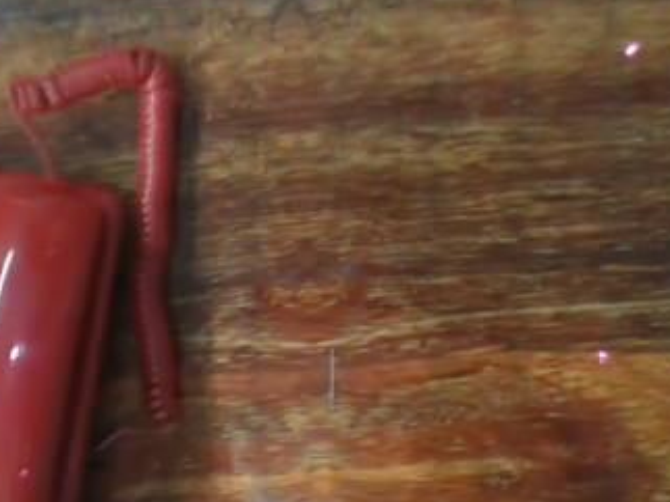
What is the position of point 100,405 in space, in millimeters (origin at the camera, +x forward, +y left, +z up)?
(418, 106, -70)

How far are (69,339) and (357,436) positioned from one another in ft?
0.441

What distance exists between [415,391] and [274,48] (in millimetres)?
163

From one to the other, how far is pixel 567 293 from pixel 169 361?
17.8 centimetres

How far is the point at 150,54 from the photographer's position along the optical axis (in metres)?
0.393

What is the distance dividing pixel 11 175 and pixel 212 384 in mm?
125

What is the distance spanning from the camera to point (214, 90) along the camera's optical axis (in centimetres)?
40.9

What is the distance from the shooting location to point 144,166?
40.2 cm

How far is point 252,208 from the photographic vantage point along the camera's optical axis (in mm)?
413

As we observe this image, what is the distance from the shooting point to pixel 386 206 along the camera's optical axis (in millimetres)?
412

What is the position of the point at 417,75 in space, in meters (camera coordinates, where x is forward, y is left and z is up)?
(0.409, -0.036, 0.076)

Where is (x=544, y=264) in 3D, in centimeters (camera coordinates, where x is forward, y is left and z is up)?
(41.5, -9.2, -0.6)

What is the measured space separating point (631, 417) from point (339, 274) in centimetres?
14.5

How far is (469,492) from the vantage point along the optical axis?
0.422 metres

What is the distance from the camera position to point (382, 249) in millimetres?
414

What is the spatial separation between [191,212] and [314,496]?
14.0 cm

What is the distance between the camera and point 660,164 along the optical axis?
1.354ft

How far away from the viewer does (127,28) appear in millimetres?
407
